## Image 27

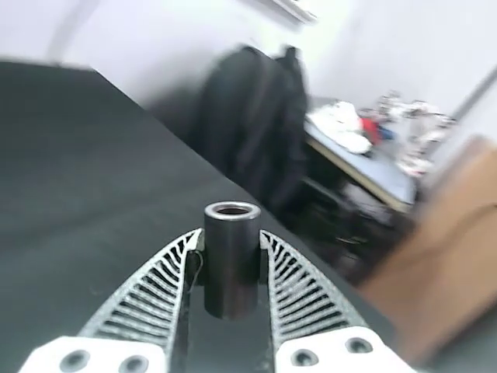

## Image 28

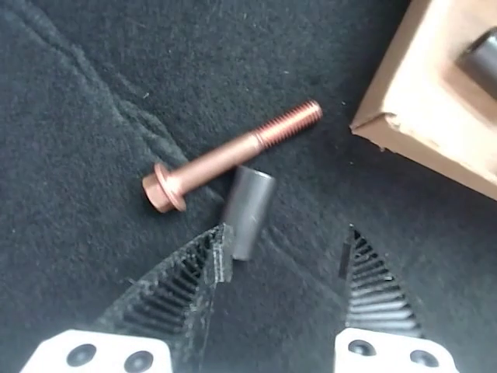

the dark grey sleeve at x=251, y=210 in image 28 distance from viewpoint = 13.0 cm
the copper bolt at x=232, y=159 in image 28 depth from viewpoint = 13.6 cm
